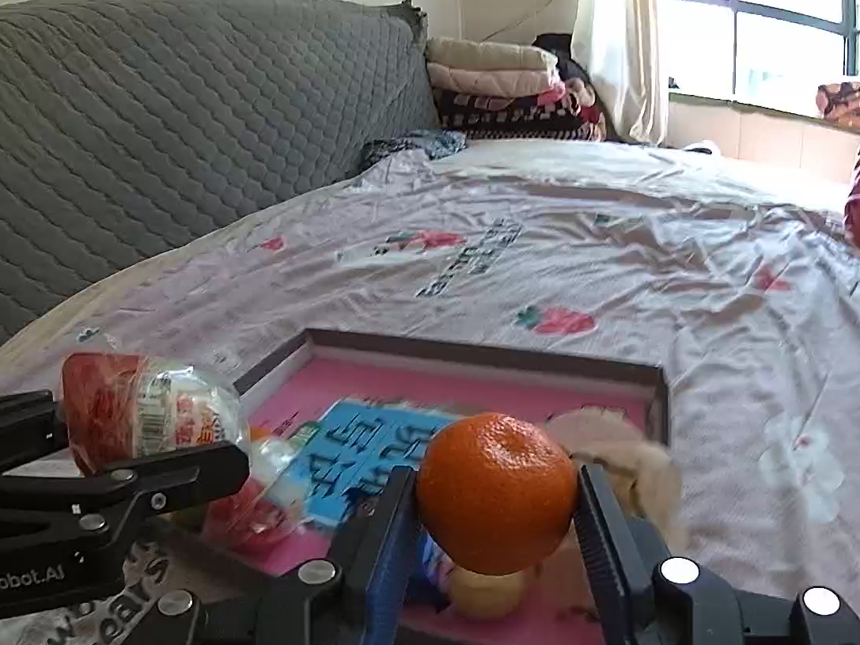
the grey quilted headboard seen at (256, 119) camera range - 93 cm.
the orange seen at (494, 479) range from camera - 10 cm.
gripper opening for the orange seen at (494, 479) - 4 cm.
